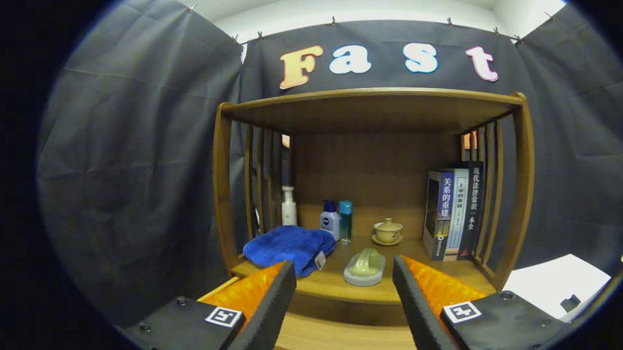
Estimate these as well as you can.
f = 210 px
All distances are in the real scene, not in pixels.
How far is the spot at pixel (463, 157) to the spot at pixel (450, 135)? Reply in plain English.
About 0.092 m, straight-line.

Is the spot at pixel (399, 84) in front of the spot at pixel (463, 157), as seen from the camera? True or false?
False.

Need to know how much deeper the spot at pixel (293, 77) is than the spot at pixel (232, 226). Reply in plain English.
The spot at pixel (293, 77) is farther by 0.816 m.

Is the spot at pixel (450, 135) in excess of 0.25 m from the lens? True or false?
True.

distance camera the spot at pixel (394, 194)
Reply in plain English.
It's roughly 0.616 m from the lens.

